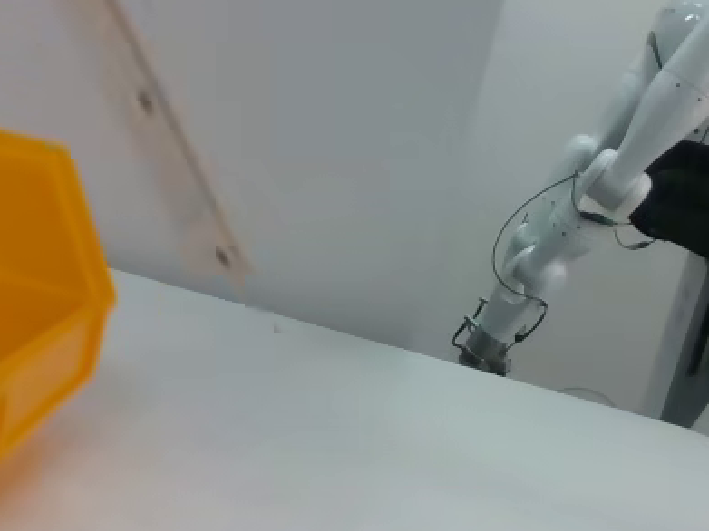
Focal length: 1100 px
**Distance of the surface at (399,457) relative to the surface at (648,147) in cm? Tell me briefly.**
137.3 cm

**From this vantage point, how far off is the surface at (399,457) in cm? Tell me briefly.**
That's 54.9 cm.

**Can you tell how far the surface at (568,332) is from the camera in cm? Tell me briefly.**
Roughly 234.4 cm from the viewpoint.

**Depth-wise, the surface at (648,147) or the surface at (345,31): which comes first? Tell me briefly.**
I'd say the surface at (345,31).

**What is the Euclidean distance between the surface at (345,31) and the surface at (193,486) in cm? Tell me briefly.**
Close to 39.9 cm.

**Find the depth of the surface at (559,461). I need it in cm. Tell me briefly.**
Roughly 60.6 cm from the viewpoint.

